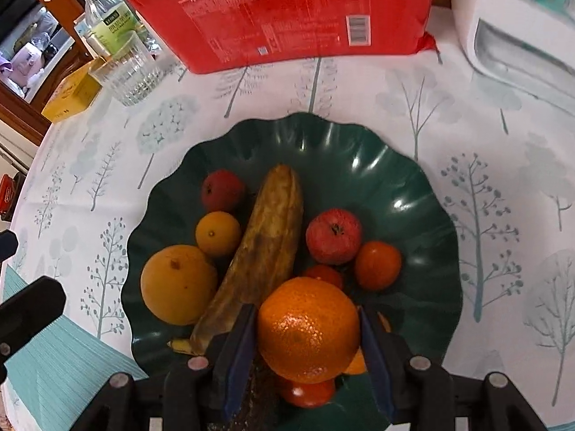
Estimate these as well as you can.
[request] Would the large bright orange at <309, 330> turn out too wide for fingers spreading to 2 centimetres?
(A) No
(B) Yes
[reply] (B) Yes
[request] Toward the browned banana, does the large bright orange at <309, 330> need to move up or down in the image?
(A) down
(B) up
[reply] (B) up
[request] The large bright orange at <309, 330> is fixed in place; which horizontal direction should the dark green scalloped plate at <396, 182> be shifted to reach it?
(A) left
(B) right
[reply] (A) left
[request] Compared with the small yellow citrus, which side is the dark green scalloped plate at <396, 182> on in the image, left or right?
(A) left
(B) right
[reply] (B) right
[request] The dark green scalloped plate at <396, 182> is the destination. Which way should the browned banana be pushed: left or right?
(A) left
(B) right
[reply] (B) right
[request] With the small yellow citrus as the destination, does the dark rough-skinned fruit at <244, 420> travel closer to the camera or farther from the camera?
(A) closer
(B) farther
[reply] (B) farther
